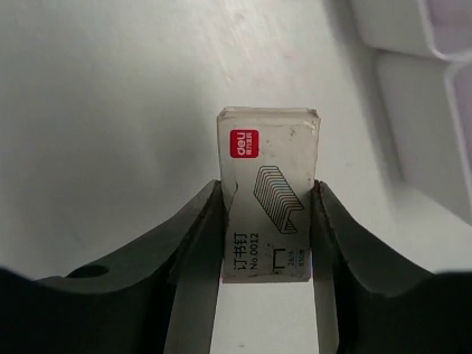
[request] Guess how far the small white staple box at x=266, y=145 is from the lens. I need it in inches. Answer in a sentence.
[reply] The estimated depth of the small white staple box at x=266, y=145 from the camera is 5.0 inches.
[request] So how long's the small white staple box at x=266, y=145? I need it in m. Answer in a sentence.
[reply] Measured along its longest side, the small white staple box at x=266, y=145 is about 0.055 meters.
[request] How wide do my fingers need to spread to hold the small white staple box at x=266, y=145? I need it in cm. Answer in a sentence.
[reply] From the image, the width of the small white staple box at x=266, y=145 is estimated at 2.6 centimeters.
